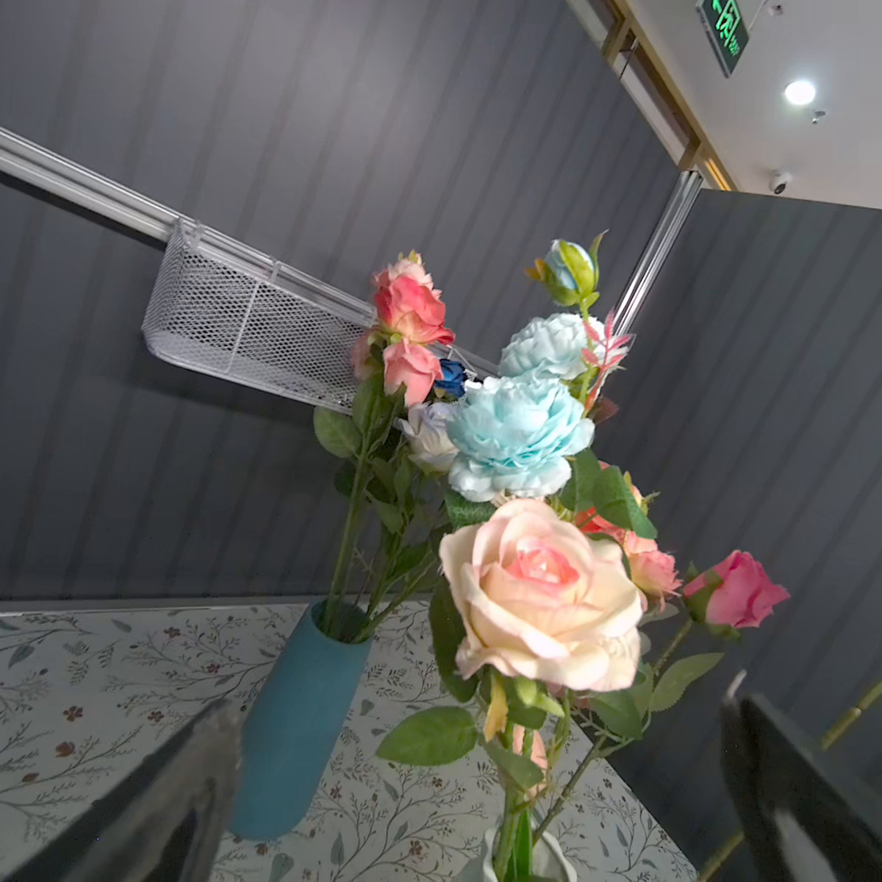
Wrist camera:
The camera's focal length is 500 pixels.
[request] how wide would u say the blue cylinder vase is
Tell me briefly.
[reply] Measured across, the blue cylinder vase comes to 8.7 centimetres.
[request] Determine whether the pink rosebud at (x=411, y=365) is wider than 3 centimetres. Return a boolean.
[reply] true
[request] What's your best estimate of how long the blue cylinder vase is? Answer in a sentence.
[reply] Along its longest axis, the blue cylinder vase measures 21.2 centimetres.
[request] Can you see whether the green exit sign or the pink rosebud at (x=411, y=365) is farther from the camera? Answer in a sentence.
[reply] Of the green exit sign and the pink rosebud at (x=411, y=365), the more remote from the camera is the green exit sign.
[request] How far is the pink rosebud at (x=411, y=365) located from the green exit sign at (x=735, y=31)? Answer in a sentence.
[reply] distance from the pink rosebud at (x=411, y=365) to the green exit sign at (x=735, y=31) is roughly 222.5 centimetres
